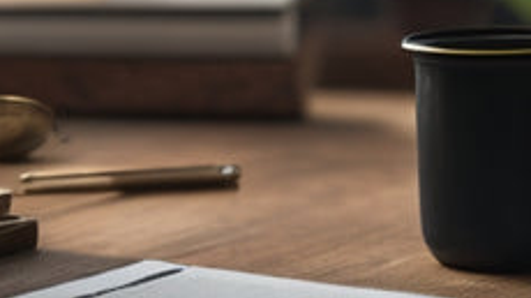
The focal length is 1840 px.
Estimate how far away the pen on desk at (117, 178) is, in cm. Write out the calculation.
Endpoints: (19, 185), (241, 175)
Physical size ≈ 15.4 cm
Size in the image = √((241 − 19)² + (185 − 175)²) = 222 px
Distance from the camera = focal length × physical size / size in the image = 1840 × 15.4 / 222 = 127.6 cm
